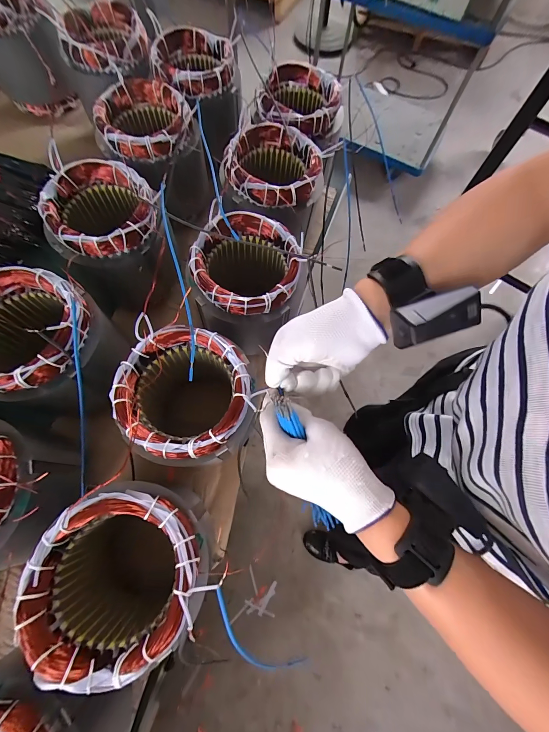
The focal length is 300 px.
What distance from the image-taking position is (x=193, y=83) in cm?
48.8

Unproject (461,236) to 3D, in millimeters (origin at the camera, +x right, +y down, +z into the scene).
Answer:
(160, -111, 258)

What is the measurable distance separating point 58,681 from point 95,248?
413mm

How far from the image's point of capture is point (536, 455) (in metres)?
0.172

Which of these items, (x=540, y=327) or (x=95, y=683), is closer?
(x=540, y=327)

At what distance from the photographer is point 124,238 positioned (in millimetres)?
376

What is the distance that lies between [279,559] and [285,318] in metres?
1.021

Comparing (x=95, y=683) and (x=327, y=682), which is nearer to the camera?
(x=95, y=683)

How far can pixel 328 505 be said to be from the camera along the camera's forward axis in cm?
24.7

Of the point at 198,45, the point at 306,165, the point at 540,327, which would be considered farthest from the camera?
the point at 198,45

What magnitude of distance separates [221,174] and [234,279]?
0.159 metres

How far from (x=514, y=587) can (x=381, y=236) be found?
1.592 m

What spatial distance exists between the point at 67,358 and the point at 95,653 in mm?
267

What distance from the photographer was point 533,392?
0.606 feet

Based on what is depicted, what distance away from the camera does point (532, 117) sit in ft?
3.058

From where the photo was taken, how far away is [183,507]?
11.89 inches

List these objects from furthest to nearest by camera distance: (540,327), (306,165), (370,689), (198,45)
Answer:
(370,689), (198,45), (306,165), (540,327)

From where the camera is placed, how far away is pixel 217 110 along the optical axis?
0.534 m

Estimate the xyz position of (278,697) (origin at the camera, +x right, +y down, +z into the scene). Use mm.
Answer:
(14, 1032, 939)

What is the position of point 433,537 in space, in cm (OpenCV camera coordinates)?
(11.5, 12.4, 21.8)

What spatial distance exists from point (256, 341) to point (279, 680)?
1149 millimetres

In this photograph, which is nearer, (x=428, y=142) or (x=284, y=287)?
(x=284, y=287)

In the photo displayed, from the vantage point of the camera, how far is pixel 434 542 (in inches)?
8.52
